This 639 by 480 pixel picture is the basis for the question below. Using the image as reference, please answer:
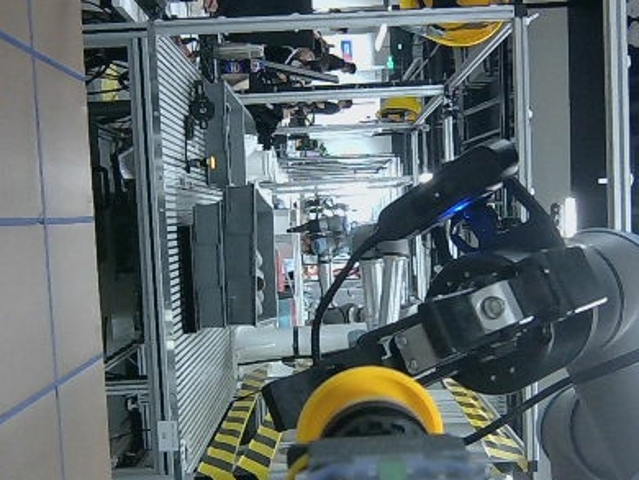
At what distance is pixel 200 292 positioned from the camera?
2054 mm

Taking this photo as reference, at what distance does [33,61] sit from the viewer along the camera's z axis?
109.5cm

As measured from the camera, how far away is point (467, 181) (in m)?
0.395

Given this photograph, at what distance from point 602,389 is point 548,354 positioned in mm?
153

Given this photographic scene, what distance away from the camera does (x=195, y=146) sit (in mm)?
2323

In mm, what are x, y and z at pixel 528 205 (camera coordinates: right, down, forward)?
(107, -18, 389)

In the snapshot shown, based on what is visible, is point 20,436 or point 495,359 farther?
point 20,436

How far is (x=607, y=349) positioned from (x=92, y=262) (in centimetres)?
101.0

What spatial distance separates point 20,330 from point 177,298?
0.999 m

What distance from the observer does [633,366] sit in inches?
17.99

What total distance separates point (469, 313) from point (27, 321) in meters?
0.819

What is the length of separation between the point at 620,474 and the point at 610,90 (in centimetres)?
101.0

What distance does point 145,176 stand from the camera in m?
1.884

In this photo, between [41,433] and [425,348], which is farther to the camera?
[41,433]

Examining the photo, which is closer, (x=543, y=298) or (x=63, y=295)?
(x=543, y=298)

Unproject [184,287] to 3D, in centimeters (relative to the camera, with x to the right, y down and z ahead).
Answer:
(-36.2, 12.8, 203.9)

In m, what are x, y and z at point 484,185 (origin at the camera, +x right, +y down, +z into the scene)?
(0.084, -0.028, 0.390)

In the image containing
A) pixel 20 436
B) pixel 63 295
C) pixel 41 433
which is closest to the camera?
pixel 20 436

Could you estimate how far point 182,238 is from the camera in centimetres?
206.1

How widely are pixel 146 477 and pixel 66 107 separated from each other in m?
1.032

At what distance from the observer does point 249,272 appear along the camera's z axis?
2.075 meters

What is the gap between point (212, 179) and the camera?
2.470m

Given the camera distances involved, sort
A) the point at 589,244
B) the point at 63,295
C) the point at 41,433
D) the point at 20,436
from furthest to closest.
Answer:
the point at 63,295
the point at 41,433
the point at 20,436
the point at 589,244
